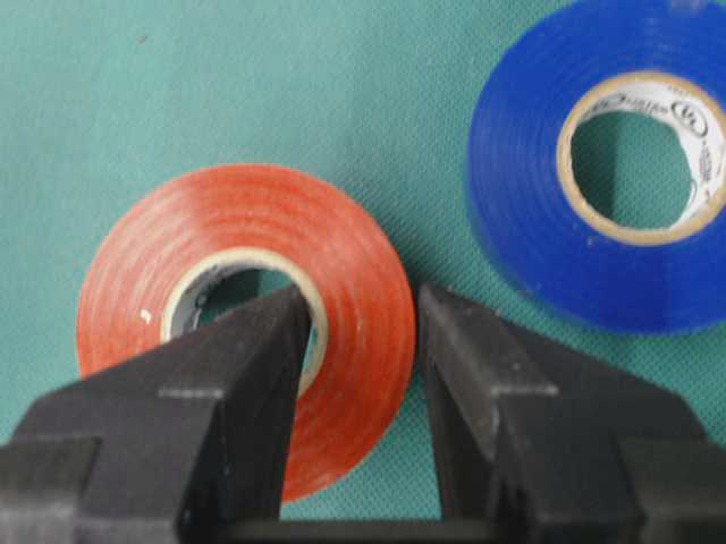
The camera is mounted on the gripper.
**closer to camera: the point at <196, 76> or the point at <124, 406>?**
the point at <124, 406>

**Range to the point at <192, 445>, in mm?**
Somewhere near 81 mm.

**Check whether the distance from the camera to the point at <336, 494> is below 70 mm. Answer yes or no.**
no

**Would the point at <286, 417> be more than 100 mm from the camera in this shot? Answer yes or no.**
yes

**which is nearer, the point at <380, 410> or the point at <531, 401>**
The point at <531, 401> is closest.

**I need the actual distance from the point at <531, 401> to the point at <124, 406>, not the on-screen one. Use mm.**
Roughly 48 mm in a straight line.

